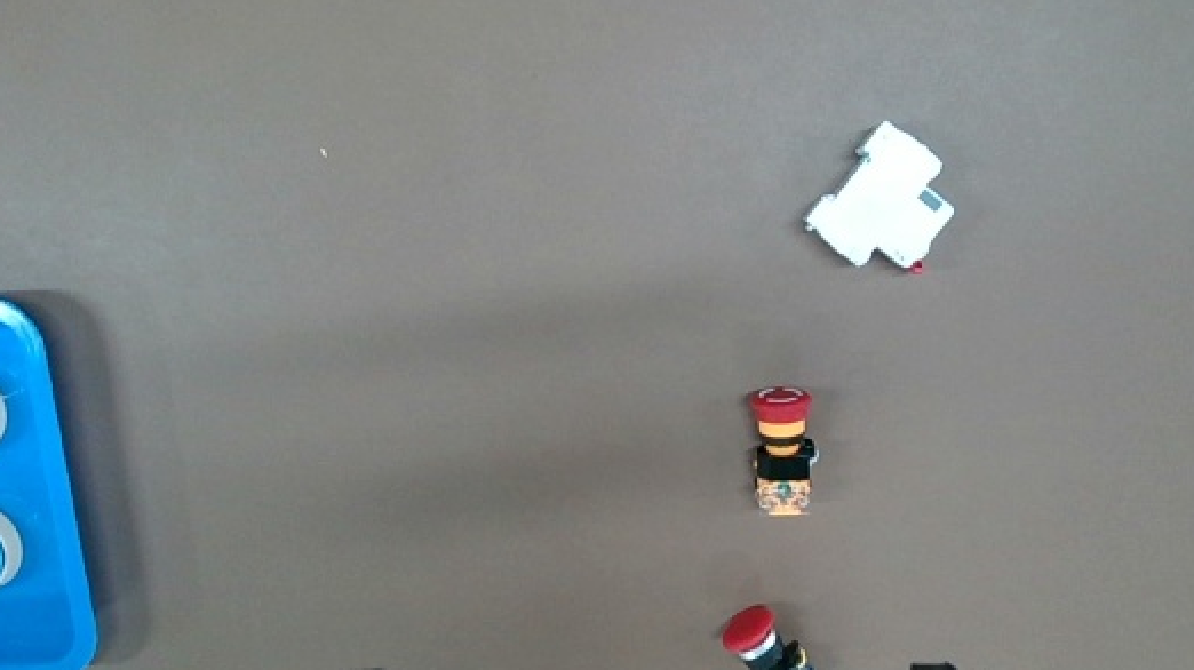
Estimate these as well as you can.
Q: Grasp planning: width of the white plastic block seen at [877, 197] in m? Roughly is fine. Answer in JSON.
A: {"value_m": 0.08}
